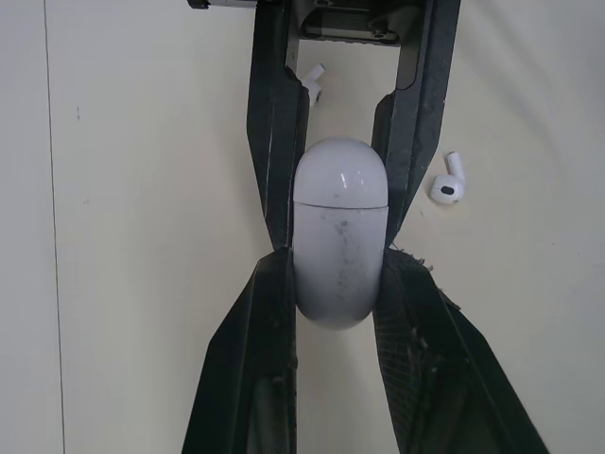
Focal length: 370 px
The maximum extent of the white earbud case is roughly 4 cm.
The width across the white earbud case works out to 2 cm.
In this image, the depth of the white earbud case is roughly 8 cm.
